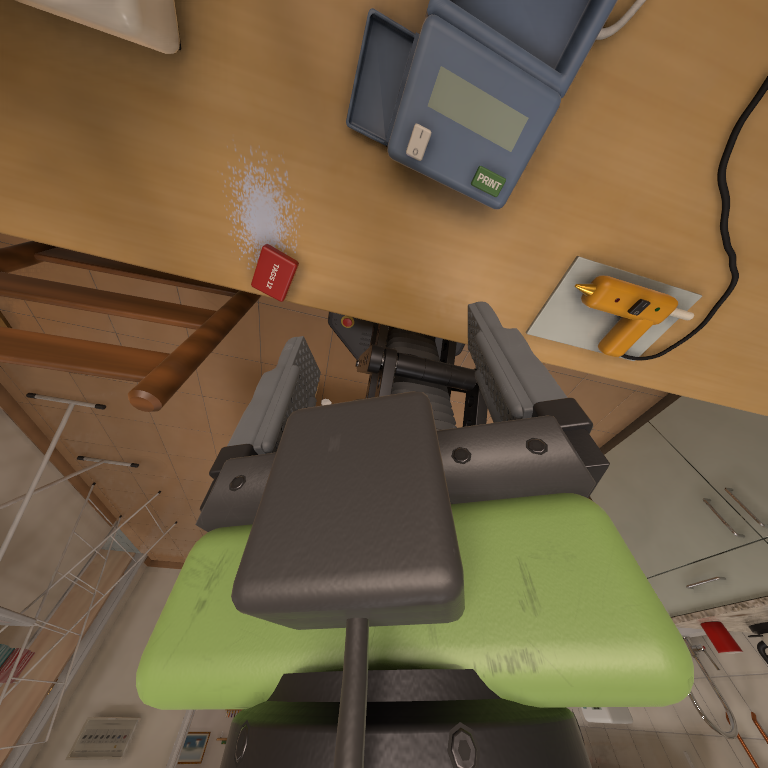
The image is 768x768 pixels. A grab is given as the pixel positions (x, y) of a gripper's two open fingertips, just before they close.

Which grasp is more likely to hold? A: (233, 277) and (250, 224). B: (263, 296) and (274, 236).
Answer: B

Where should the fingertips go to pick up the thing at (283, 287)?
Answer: [[251, 258], [300, 286]]

